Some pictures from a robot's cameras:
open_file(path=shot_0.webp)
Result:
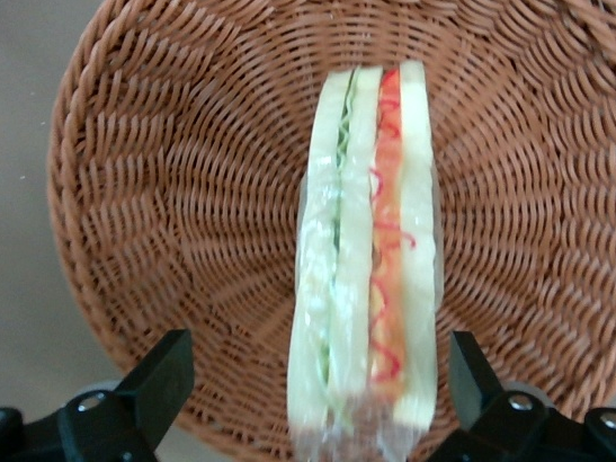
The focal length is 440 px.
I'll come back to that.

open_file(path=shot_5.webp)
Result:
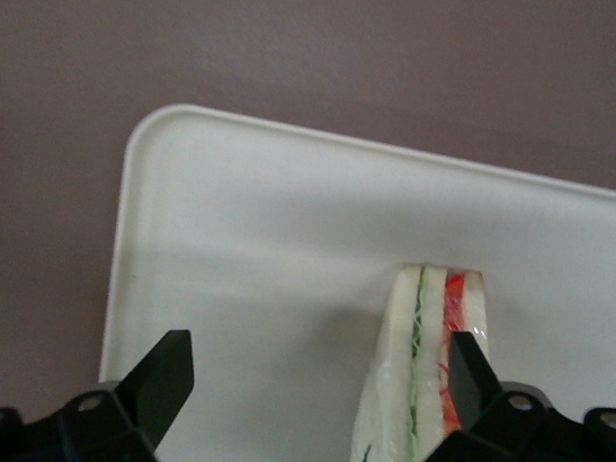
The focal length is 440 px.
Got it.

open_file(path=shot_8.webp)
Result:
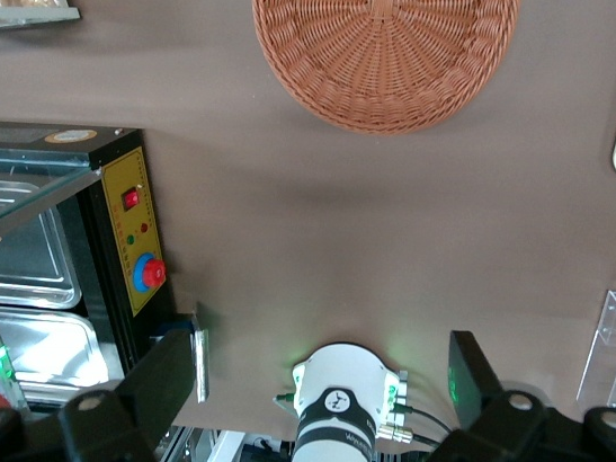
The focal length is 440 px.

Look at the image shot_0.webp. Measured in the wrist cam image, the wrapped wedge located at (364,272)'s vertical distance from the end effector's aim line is 30 mm up.
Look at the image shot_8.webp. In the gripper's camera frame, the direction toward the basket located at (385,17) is up.
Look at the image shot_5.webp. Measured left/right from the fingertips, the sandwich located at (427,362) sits 44 mm to the right.
